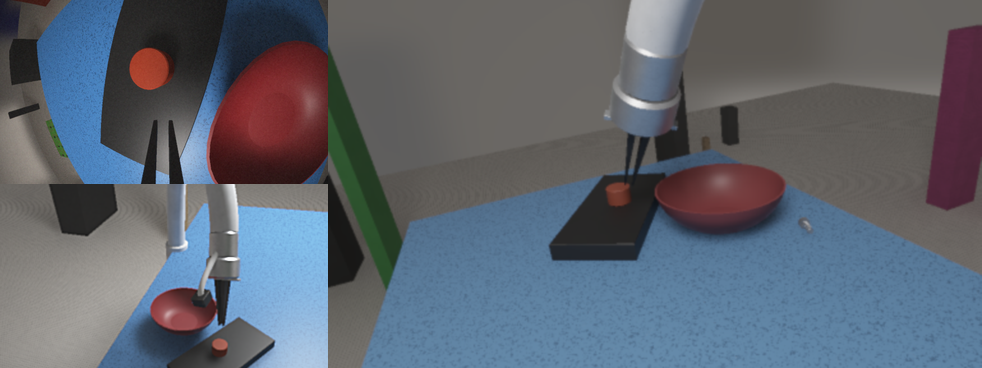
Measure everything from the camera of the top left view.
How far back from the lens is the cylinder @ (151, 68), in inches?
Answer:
About 4.5 in.
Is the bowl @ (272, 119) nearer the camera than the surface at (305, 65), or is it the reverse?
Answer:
The surface at (305, 65) is closer to the camera.
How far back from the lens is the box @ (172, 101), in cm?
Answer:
14.3 cm from the camera.
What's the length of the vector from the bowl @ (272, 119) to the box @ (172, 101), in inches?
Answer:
approx 5.3 in
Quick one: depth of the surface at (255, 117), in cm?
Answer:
It's about 14.0 cm away.
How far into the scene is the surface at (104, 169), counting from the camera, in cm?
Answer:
The depth is 24.0 cm.
